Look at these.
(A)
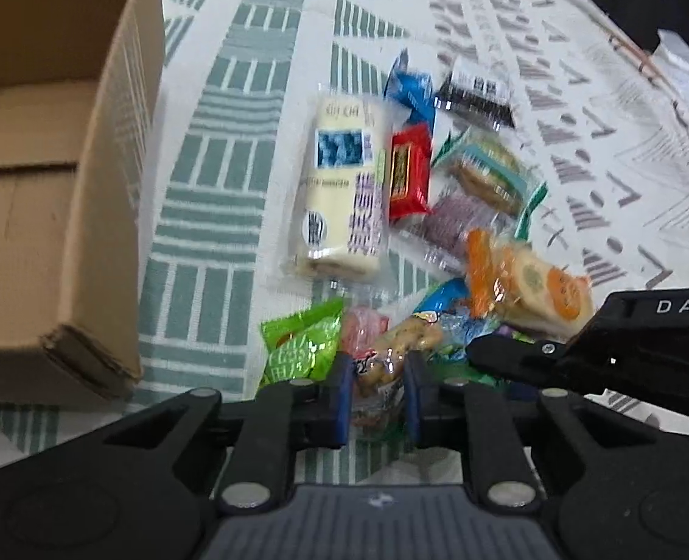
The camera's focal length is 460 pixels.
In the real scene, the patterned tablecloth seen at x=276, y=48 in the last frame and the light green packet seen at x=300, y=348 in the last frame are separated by 229 mm, point to point.
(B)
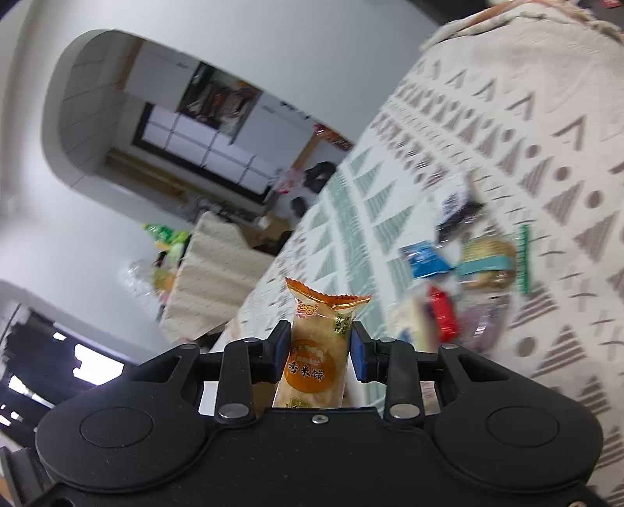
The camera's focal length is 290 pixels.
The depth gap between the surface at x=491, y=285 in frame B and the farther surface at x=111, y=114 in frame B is 2119 mm.
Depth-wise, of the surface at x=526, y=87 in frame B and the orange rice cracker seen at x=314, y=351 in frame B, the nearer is the orange rice cracker seen at x=314, y=351 in frame B.
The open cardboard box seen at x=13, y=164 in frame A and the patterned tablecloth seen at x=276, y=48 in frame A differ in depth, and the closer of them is the open cardboard box.
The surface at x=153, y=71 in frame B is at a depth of 2069 mm.
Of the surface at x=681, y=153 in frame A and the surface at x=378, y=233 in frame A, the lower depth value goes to the surface at x=378, y=233 in frame A.
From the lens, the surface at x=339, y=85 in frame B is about 1335 mm away.
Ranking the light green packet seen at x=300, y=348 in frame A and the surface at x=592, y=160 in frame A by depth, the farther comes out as the surface at x=592, y=160 in frame A.
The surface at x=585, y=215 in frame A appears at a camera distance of 306 mm.
